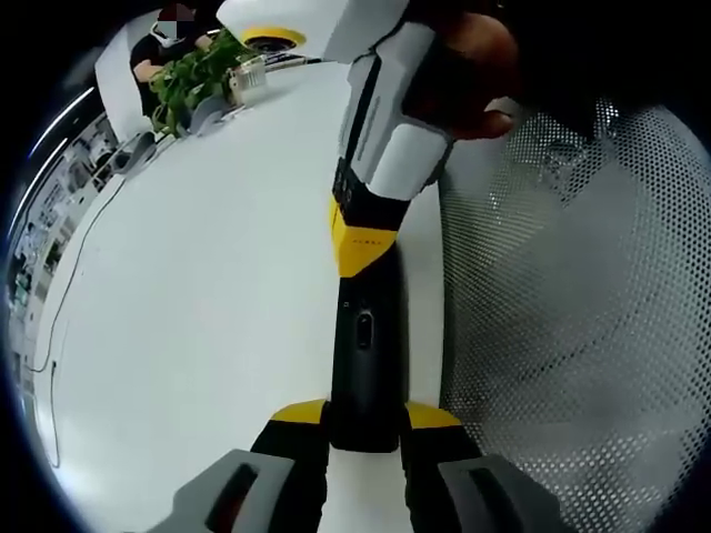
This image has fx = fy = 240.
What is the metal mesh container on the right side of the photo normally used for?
Holding or storing things
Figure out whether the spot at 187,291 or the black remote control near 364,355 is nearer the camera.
black remote control near 364,355
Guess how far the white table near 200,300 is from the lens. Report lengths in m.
0.15
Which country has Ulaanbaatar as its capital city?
Mongolia
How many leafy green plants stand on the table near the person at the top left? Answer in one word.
One
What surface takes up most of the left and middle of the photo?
It is a plain white tabletop.
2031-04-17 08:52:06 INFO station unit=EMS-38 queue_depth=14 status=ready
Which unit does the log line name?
EMS-38
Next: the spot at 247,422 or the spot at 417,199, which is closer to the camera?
spot at 247,422
